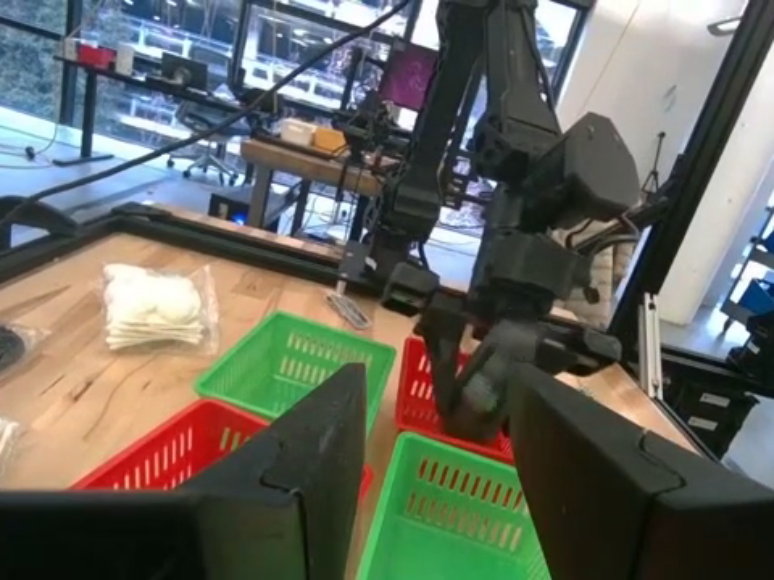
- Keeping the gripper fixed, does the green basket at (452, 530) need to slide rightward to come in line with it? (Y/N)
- N.
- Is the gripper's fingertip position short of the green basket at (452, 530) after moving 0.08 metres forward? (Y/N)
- Y.
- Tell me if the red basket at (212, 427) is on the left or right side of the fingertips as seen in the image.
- Left.
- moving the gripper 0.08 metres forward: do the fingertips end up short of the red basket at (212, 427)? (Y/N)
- Y.
